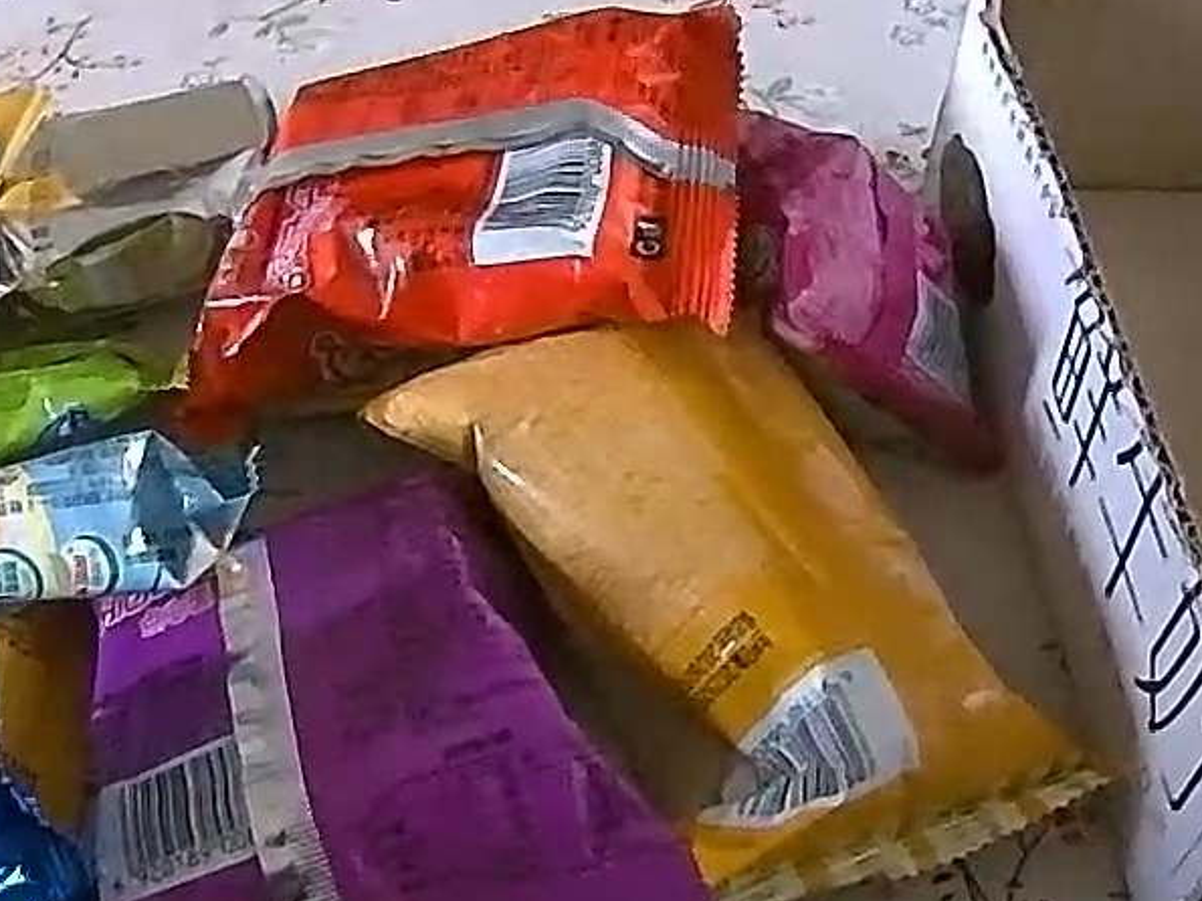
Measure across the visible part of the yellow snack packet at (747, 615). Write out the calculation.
True size ≈ 10.5 cm
Endpoints: (546, 338), (930, 868)
Size in the image = sqrt((930 - 546)^2 + (868 - 338)^2) = 654 px
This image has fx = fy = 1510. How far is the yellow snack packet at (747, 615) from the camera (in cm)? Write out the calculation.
Distance from the camera = focal length * true size / size in the image = 1510 * 10.5 / 654 = 24.2 cm
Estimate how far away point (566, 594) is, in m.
0.233
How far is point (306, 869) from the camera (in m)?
0.203
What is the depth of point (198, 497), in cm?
21.8
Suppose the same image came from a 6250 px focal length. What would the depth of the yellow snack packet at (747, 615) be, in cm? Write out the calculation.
Distance from the camera = focal length * true size / size in the image = 6250 * 10.5 / 654 = 100.3 cm
